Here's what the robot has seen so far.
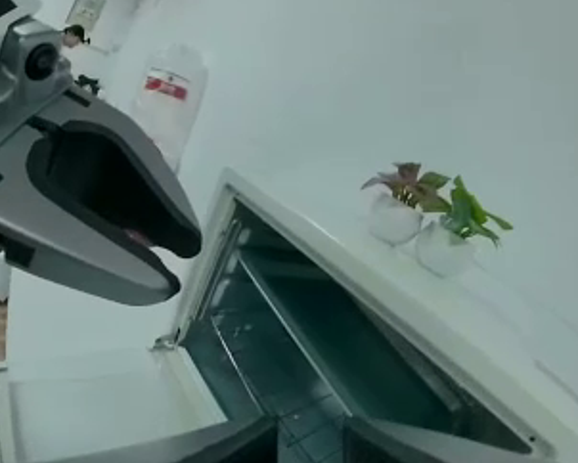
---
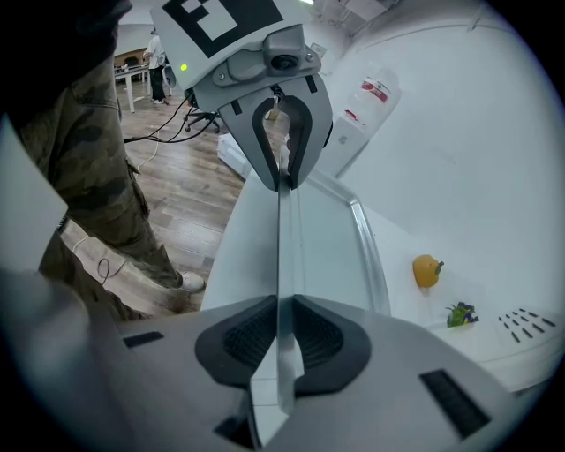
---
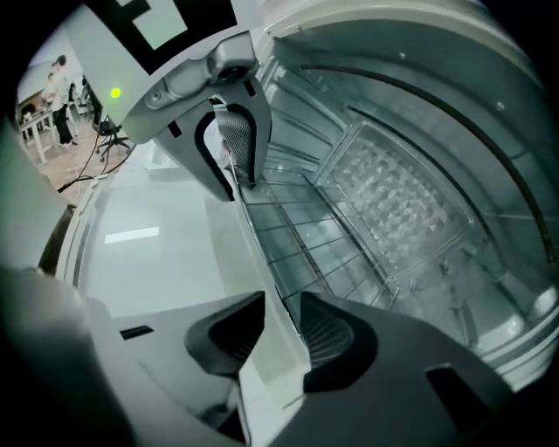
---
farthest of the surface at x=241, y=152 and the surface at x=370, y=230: The surface at x=370, y=230
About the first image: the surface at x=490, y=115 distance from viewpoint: 49.7 centimeters
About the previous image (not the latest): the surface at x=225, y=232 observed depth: 14.7 centimeters
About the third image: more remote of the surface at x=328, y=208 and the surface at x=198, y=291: The surface at x=328, y=208
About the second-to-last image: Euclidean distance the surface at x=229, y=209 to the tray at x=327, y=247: 101.3 centimeters
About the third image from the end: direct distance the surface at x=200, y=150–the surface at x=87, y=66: 392.3 centimeters
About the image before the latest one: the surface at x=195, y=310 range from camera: 63.8 centimeters
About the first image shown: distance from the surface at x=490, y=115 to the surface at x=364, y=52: 39.7 centimeters
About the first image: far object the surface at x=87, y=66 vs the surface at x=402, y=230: The surface at x=87, y=66
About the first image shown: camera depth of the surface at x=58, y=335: 30.0 centimeters
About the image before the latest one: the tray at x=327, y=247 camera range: 18.7 centimeters
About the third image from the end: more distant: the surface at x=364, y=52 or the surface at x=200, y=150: The surface at x=200, y=150
